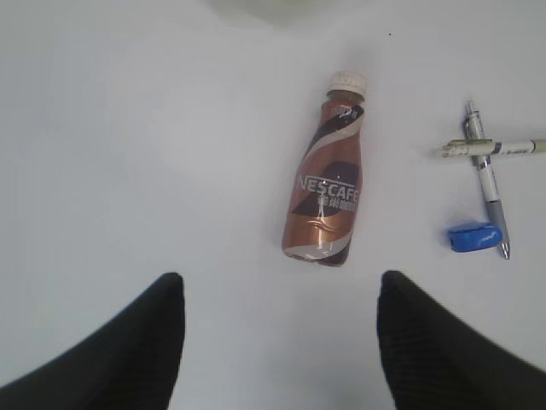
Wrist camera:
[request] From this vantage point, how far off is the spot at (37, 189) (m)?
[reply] Somewhere near 0.394 m.
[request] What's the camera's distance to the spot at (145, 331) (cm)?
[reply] 8.8 cm from the camera.
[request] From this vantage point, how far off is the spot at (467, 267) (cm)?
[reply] The camera is 39.1 cm from the spot at (467, 267).
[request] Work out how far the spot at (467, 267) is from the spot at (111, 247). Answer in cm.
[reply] I get 33.1 cm.
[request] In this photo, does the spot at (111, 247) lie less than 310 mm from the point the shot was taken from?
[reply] no
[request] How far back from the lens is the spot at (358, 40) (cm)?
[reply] Estimated at 39.7 cm.
